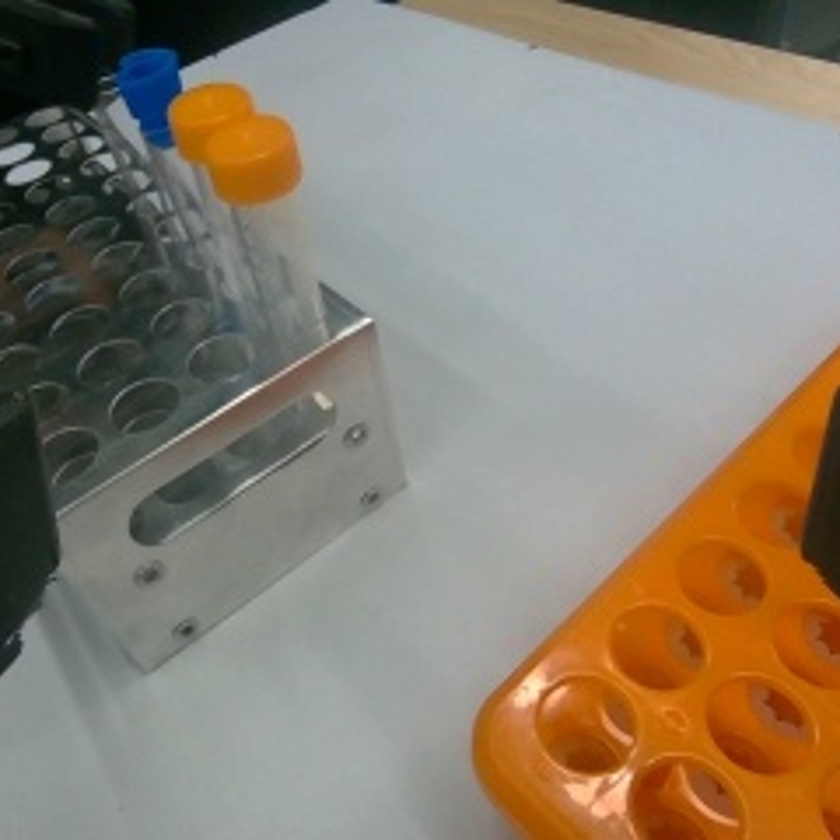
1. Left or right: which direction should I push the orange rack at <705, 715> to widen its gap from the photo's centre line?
right
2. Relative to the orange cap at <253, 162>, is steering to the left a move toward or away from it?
toward
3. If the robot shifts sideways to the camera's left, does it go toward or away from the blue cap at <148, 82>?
toward
